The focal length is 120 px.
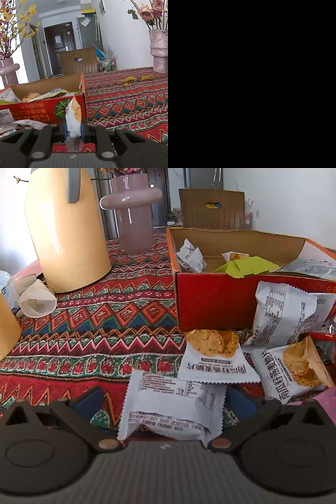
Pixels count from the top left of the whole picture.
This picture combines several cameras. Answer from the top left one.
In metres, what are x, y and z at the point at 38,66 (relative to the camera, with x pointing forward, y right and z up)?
(3.517, -1.421, 0.586)

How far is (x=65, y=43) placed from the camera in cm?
460.4

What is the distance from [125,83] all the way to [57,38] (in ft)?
15.169

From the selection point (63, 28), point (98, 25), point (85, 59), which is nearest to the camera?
point (85, 59)

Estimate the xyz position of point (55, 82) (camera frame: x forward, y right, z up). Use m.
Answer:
(0.451, -0.112, 0.006)

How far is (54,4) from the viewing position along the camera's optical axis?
326.3 cm

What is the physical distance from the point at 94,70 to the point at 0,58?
932mm

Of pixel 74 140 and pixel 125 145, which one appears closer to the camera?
pixel 125 145

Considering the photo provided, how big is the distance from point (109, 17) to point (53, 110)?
206.9 cm

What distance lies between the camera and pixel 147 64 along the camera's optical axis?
3.214 ft

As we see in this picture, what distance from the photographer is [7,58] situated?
52.4cm

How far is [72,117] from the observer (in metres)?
0.111

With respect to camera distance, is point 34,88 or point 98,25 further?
point 98,25

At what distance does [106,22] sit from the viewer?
6.879 ft

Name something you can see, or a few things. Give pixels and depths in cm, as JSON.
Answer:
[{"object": "upright snack packet", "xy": [74, 117], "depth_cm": 11.1}]

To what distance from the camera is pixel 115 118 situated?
9.87 inches

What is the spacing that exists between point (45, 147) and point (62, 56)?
1.255 meters

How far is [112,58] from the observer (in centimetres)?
219.8
